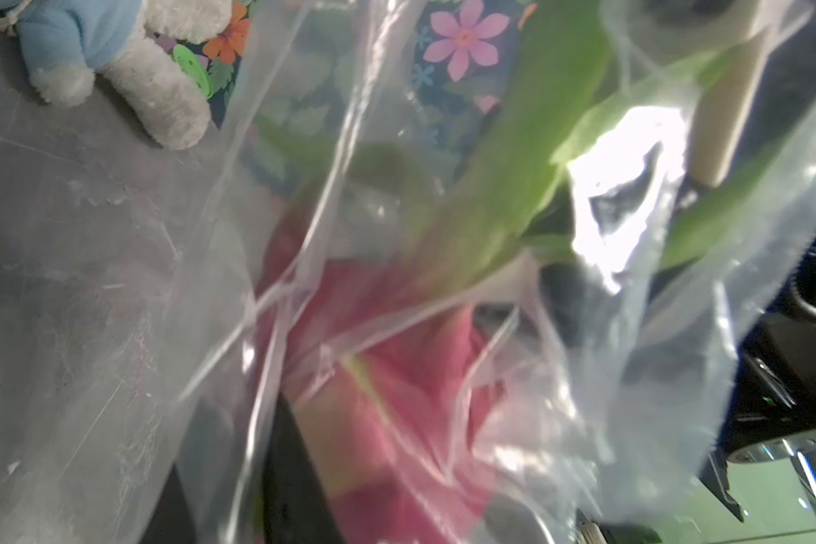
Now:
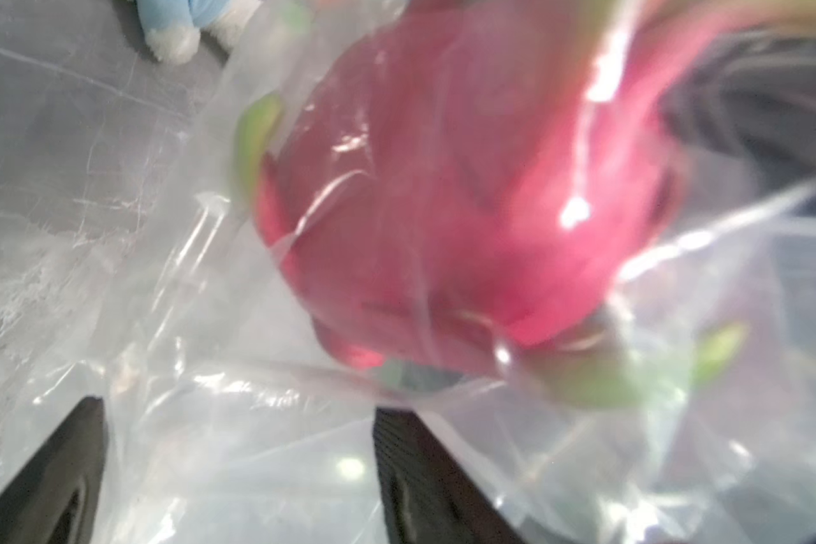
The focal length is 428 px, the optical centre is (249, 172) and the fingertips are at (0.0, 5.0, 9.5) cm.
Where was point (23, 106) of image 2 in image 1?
out of view
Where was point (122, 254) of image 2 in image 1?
[6, 328]
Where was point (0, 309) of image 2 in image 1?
out of view
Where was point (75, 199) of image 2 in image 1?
out of view
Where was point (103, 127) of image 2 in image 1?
out of view
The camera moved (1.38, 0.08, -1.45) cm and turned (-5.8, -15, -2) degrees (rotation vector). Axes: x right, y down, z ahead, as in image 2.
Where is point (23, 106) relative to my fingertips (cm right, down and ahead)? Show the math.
Match in image 1: out of view, so can't triangulate
Estimated depth ≈ 28.3 cm
Right of the camera ≈ -14.9 cm
Down from the camera ≈ -4.1 cm
Offset = (right, down, depth) - fingertips = (-14.9, -4.1, 28.3) - (0.0, 5.0, 9.5) = (-14.9, -9.1, 18.8) cm
Is that point where the fingertips would close? no
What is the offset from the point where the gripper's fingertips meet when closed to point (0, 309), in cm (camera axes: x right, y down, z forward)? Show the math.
Match in image 1: out of view, so can't triangulate
Estimated depth ≈ 22.9 cm
Right of the camera ≈ -13.3 cm
Down from the camera ≈ 6.8 cm
Offset = (right, down, depth) - fingertips = (-13.3, 6.8, 22.9) - (0.0, 5.0, 9.5) = (-13.3, 1.8, 13.4) cm
Is that point where the fingertips would close? no
